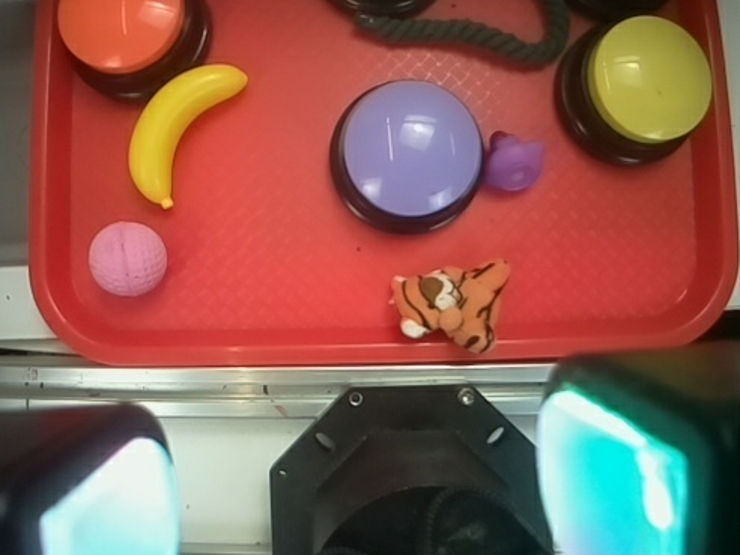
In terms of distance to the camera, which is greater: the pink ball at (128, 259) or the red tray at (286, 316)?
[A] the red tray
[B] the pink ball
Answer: A
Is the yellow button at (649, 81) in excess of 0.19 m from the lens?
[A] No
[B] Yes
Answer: B
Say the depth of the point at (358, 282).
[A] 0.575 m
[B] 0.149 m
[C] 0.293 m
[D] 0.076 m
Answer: C
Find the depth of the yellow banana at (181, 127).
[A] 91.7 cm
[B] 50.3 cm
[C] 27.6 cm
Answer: C
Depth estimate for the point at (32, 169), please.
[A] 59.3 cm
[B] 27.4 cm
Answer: B
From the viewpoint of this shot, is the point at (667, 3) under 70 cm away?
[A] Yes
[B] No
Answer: A
